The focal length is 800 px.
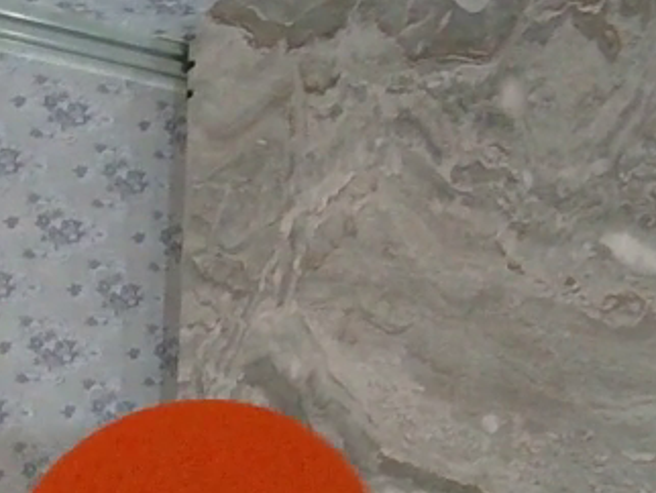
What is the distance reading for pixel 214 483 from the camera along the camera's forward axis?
98 mm

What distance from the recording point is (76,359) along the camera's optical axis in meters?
0.730

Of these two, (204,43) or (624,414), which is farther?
(204,43)

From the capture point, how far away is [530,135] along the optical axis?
0.432 meters

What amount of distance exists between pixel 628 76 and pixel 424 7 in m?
0.154

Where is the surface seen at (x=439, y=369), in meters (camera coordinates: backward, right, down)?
(-0.461, 0.061, 0.070)

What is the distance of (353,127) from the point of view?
54.7cm

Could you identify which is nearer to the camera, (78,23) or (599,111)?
(599,111)

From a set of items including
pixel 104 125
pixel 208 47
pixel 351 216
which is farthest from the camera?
pixel 104 125

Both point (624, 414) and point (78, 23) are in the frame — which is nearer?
point (624, 414)

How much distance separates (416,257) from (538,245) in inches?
3.40

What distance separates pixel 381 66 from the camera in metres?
0.532

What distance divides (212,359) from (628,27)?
1.328ft

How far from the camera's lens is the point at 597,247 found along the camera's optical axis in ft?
1.289

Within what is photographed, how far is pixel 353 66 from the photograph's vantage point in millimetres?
555

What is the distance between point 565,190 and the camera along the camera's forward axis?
0.411 metres

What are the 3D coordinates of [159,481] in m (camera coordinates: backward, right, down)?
(-0.099, -0.022, 0.030)

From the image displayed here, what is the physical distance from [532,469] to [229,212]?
349 millimetres

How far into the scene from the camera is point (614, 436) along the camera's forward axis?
0.374 m

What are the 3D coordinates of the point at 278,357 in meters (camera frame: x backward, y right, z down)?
(-0.587, -0.038, 0.082)

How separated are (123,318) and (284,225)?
250 millimetres

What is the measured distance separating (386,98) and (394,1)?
63mm

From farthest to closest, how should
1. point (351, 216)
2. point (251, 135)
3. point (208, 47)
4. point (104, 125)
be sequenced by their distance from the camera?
point (104, 125) > point (208, 47) > point (251, 135) > point (351, 216)
